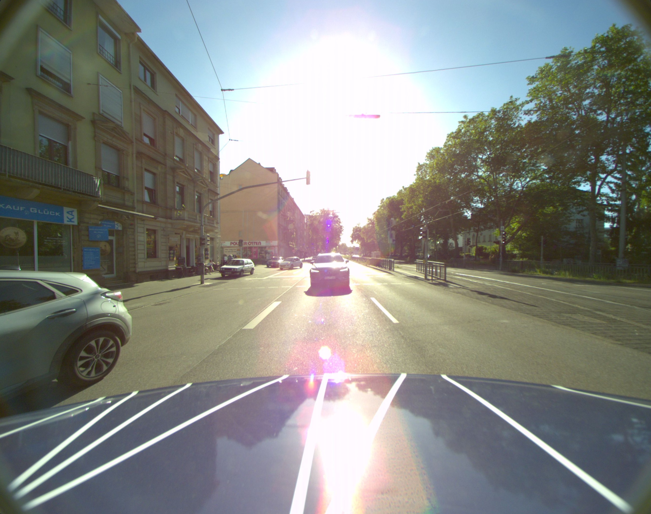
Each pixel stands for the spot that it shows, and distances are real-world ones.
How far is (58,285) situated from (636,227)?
65.3 meters

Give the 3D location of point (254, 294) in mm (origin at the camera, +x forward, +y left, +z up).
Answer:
(10404, 3307, -1603)

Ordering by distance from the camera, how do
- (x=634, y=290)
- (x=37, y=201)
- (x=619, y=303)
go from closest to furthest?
(x=619, y=303)
(x=37, y=201)
(x=634, y=290)

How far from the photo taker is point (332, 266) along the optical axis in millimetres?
11132

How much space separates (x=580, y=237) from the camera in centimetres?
3940

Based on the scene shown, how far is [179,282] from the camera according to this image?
48.0 feet

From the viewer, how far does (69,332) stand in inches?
106

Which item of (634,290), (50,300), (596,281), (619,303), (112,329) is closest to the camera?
(50,300)

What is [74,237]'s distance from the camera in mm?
10160

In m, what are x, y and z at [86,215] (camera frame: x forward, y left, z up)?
(10.53, 11.08, 2.01)

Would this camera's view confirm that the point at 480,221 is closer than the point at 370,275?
No

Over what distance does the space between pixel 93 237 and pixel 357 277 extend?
14.3 meters

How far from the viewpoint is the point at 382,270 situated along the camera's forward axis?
20.3m

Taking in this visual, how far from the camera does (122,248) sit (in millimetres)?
12519

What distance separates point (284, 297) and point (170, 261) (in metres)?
11.2

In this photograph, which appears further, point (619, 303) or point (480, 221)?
point (480, 221)

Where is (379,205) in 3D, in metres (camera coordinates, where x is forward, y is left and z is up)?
(68.47, -15.80, 16.23)

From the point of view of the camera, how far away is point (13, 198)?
8.10 m

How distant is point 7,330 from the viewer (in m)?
2.23

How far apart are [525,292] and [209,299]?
13012 millimetres

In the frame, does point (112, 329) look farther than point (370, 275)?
No

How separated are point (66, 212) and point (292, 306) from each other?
422 inches

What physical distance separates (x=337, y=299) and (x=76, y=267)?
463 inches
